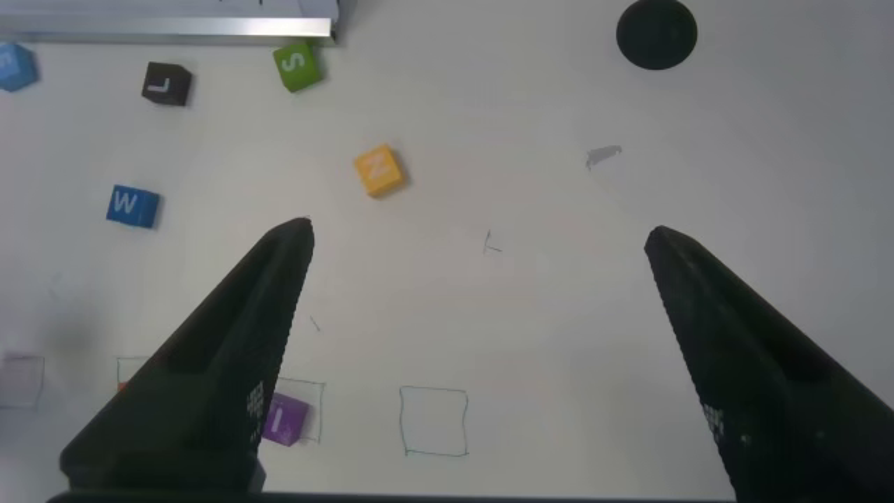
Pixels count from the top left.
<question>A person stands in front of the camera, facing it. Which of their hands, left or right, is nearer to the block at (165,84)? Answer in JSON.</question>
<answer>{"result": "right"}</answer>
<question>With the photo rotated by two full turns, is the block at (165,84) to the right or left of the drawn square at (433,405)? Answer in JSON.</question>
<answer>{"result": "left"}</answer>
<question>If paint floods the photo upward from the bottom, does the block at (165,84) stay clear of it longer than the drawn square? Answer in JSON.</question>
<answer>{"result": "yes"}</answer>
